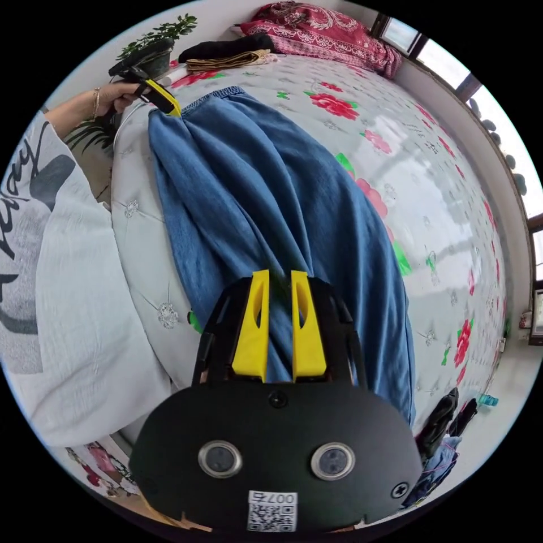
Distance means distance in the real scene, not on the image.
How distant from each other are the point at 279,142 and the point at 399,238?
0.687ft

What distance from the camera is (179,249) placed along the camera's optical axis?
0.14m

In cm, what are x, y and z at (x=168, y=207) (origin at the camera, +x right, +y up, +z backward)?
(-11.2, 7.5, -14.0)

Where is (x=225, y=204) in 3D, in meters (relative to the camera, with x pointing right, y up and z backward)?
(-0.042, 0.065, -0.130)

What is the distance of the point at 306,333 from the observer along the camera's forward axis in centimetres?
7.1

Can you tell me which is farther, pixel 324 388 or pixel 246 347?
pixel 246 347

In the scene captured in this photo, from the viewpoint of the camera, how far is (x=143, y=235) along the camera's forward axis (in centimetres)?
14.4

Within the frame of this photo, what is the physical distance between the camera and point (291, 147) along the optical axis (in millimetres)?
150

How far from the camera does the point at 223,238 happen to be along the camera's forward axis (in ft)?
0.45

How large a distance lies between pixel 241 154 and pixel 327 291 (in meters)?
0.17

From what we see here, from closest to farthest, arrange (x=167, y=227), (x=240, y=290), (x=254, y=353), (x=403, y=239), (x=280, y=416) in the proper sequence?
1. (x=280, y=416)
2. (x=254, y=353)
3. (x=240, y=290)
4. (x=167, y=227)
5. (x=403, y=239)

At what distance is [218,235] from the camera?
136 millimetres

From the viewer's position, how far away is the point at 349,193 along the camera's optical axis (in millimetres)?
139

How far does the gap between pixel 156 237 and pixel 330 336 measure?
18.8cm

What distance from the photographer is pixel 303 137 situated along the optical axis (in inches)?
5.79

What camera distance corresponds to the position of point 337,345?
65mm

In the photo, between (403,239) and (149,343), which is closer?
(149,343)

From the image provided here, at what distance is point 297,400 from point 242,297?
0.205 feet

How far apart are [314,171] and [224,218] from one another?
0.352ft

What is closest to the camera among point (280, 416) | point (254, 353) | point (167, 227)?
point (280, 416)

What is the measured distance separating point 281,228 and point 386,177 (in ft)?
0.73

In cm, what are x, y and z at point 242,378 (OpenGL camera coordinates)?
(-1.2, -4.3, -5.8)

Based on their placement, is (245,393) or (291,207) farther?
(291,207)
